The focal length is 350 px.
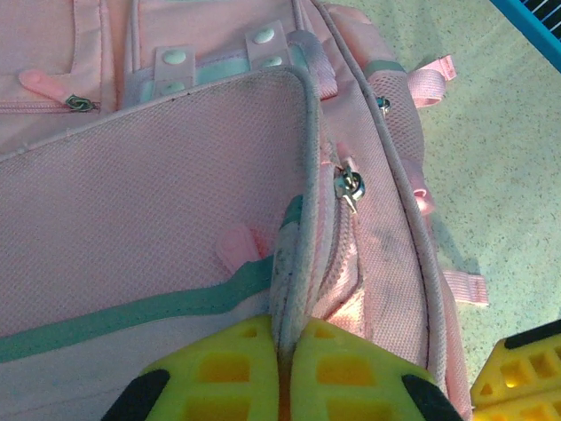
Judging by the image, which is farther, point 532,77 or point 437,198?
point 532,77

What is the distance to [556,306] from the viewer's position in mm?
325

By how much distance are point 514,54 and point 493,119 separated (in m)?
0.123

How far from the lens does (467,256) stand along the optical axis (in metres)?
0.314

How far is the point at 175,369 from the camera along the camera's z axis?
0.064 metres

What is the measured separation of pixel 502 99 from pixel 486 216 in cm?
16.2

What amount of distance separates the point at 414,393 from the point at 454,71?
418 millimetres

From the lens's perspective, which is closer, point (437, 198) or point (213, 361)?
point (213, 361)

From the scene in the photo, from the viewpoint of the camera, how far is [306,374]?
63mm

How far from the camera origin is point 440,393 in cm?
5.7

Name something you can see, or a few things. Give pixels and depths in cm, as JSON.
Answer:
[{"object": "backpack", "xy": [293, 264], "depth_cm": 8.3}]

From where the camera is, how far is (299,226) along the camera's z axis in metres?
0.087

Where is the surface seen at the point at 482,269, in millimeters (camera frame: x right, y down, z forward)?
(185, 54, 314)

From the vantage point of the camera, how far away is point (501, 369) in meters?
0.159

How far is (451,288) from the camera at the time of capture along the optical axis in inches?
11.70

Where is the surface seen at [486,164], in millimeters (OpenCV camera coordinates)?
(216, -48, 359)

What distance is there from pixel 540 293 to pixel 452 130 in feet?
0.588

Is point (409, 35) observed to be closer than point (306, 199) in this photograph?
No
